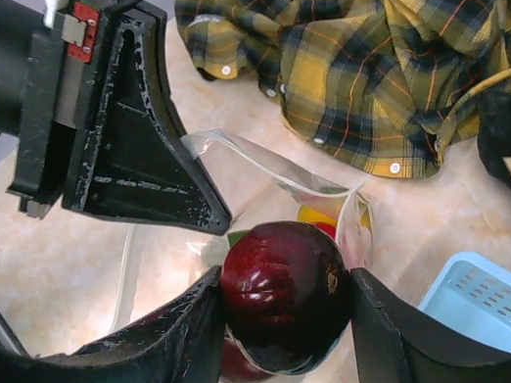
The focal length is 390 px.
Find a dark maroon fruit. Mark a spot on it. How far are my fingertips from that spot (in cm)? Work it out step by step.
Where the fingertips would meet: at (292, 275), depth ≈ 14.9 cm
Dark maroon fruit: at (283, 289), depth ≈ 12.2 cm
Forward = object depth − fingertip depth = 12.2 − 14.9 = -2.7 cm
Right of the fingertips ≈ -0.2 cm
Down from the fingertips ≈ 0.1 cm
Straight-line distance = √(forward² + right² + down²) = √((-2.7)² + (-0.2)² + 0.1²) = 2.7 cm
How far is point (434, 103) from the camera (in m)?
0.450
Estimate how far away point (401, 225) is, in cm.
43.1
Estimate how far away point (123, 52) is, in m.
0.155
